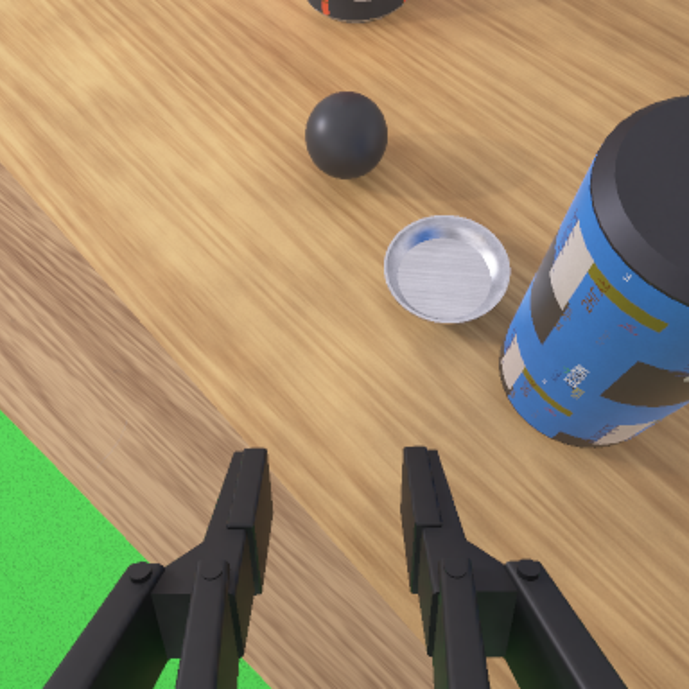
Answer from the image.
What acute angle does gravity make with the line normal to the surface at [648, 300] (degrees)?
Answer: 90 degrees
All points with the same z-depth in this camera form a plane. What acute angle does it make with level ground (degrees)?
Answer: 24 degrees
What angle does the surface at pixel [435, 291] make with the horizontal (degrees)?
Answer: 0 degrees
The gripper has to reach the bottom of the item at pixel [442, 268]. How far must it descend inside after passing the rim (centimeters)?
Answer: 0.9 centimeters
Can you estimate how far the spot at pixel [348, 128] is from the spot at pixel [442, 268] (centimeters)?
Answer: 7.5 centimeters
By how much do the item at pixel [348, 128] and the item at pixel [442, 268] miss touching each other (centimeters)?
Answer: 3.5 centimeters
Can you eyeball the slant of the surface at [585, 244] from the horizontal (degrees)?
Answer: 90 degrees
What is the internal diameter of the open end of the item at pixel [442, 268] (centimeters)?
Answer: 5.3 centimeters
